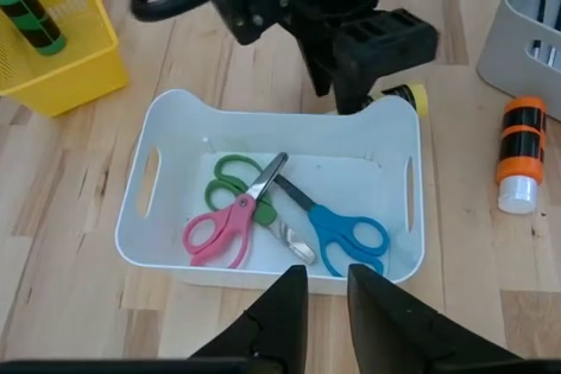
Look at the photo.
The way the white plastic tray at column 354, row 165 must go, vertically in the frame, to land at the green bottle at column 31, row 27 is up.
Left/right direction to push the white plastic tray at column 354, row 165 to the yellow tray at column 55, row 82: left.
In the photo, the white plastic tray at column 354, row 165 appears, relative to the green bottle at column 31, row 27, more to the right.
For the white plastic tray at column 354, row 165 versus the yellow tray at column 55, row 82 in the camera frame, the vertical direction is down.
